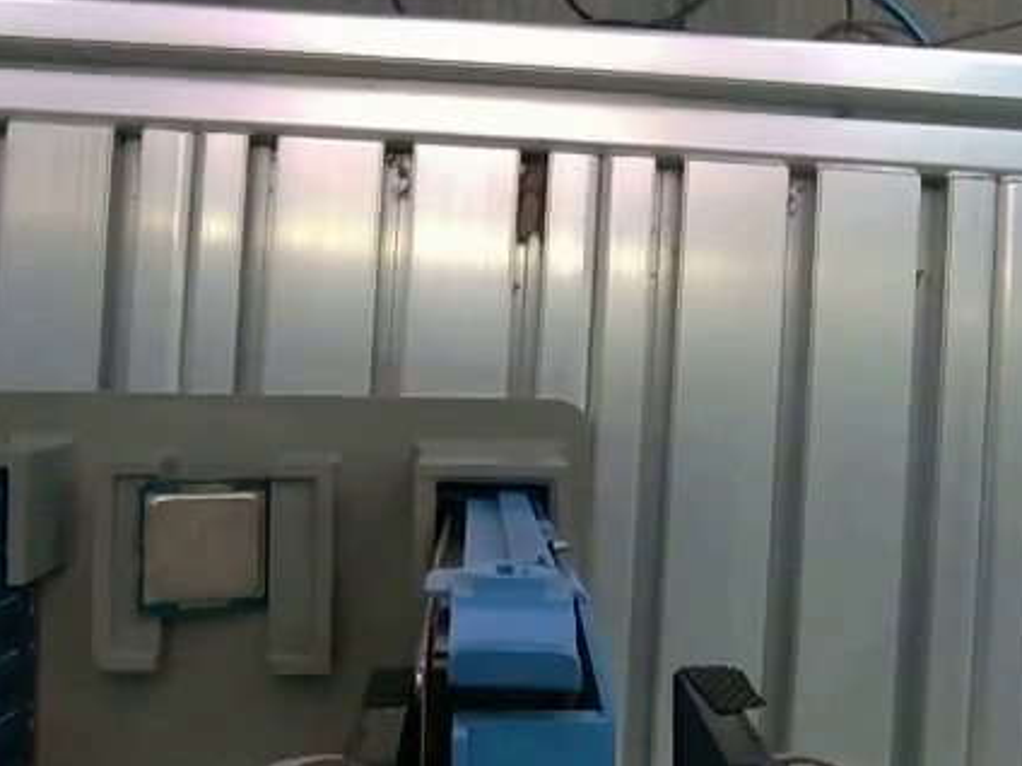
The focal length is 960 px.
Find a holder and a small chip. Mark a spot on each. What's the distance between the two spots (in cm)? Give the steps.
Holder: pixel (355, 437), depth ≈ 26.9 cm
Small chip: pixel (203, 548), depth ≈ 26.0 cm
Gap in the image plane ≈ 5.0 cm
Depth gap = 26.9 - 26.0 = 0.9 cm
Straight-line distance = √(gap in the image plane² + depth gap²) = √(5.0² + 0.9²) = 5.1 cm
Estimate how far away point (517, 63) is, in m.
0.280
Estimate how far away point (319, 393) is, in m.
0.279
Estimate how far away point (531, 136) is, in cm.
28.2
